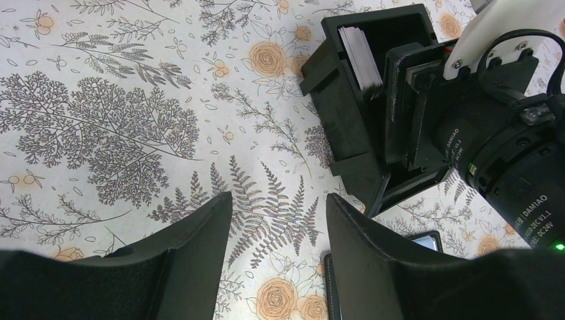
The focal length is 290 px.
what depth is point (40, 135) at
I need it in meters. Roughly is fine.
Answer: Around 0.22m.
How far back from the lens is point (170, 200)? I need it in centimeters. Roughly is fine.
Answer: Approximately 25cm.
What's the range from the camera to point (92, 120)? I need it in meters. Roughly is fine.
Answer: I'd say 0.23m.
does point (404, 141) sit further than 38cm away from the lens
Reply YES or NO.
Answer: NO
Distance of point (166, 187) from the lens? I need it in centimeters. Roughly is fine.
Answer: 25cm or so.
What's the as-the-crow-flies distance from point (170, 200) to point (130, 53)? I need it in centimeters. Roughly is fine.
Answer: 14cm
